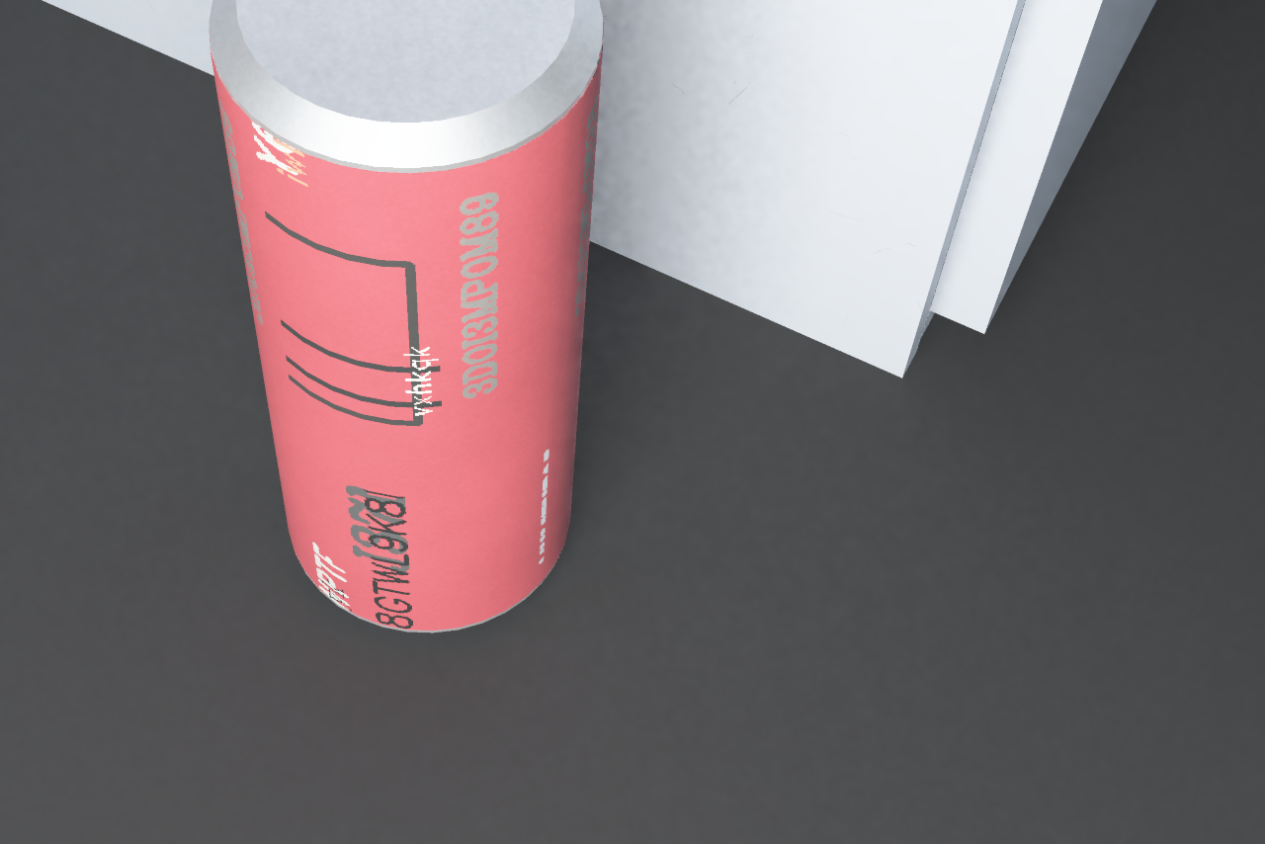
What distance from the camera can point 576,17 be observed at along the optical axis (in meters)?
0.260

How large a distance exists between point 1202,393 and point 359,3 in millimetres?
213

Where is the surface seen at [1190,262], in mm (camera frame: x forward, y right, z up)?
(418, 120, 34)

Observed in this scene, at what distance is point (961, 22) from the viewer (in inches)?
12.56

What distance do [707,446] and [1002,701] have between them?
0.076 metres

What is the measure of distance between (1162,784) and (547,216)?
163mm

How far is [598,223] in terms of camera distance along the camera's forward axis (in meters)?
0.405

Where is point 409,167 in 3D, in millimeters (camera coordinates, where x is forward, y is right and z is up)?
(248, -28, 32)

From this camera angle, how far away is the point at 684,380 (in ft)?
1.287

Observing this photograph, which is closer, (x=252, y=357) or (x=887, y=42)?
(x=887, y=42)

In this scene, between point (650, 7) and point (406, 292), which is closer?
point (406, 292)

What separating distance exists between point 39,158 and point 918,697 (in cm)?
21.6

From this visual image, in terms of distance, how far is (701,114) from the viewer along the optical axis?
1.198ft

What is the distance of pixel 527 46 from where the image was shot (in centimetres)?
25.6

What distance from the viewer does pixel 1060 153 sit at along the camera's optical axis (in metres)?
0.376

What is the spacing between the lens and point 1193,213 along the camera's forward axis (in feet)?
1.398

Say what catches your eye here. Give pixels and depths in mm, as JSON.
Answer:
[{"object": "can", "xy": [417, 284], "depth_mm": 268}]

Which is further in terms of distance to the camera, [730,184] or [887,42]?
[730,184]
